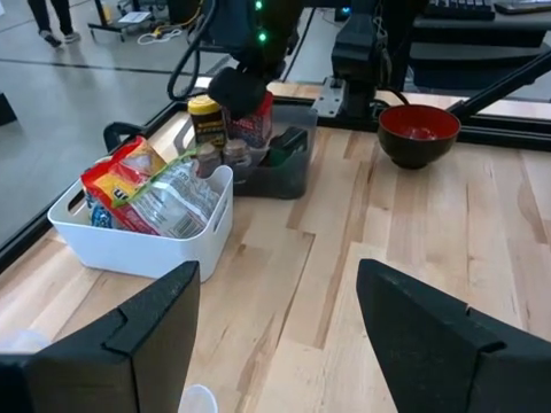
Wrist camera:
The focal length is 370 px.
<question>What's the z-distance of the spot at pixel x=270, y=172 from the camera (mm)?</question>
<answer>513 mm</answer>
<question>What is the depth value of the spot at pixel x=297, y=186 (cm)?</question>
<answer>53.2 cm</answer>
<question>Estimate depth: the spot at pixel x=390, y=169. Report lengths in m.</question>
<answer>0.598 m</answer>
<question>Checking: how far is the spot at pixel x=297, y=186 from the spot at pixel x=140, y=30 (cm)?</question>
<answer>502.5 cm</answer>
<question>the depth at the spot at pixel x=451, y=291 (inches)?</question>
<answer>16.4 in</answer>
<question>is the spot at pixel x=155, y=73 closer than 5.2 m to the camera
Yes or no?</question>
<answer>yes</answer>
